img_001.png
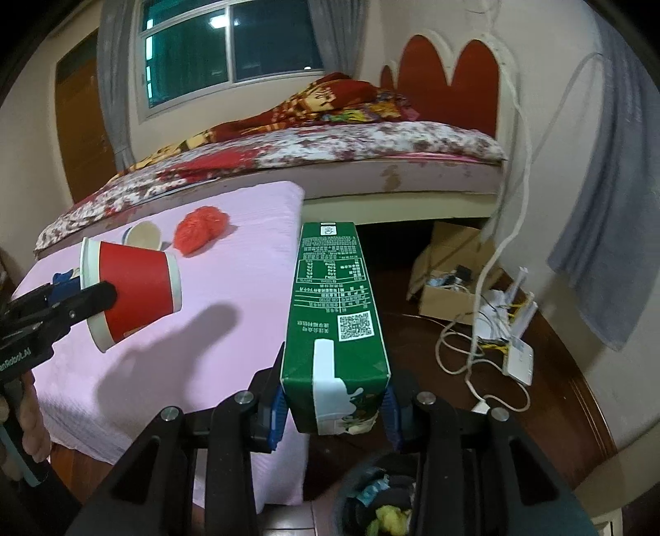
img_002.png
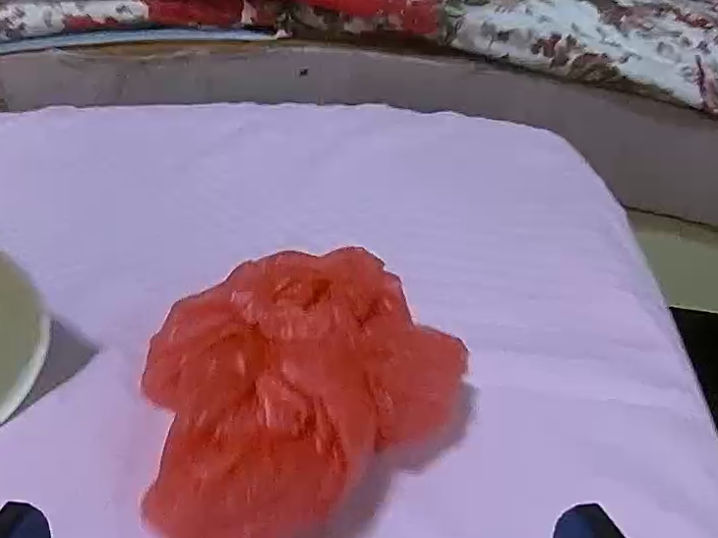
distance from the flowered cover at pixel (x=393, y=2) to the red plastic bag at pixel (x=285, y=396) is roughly 33.3 cm
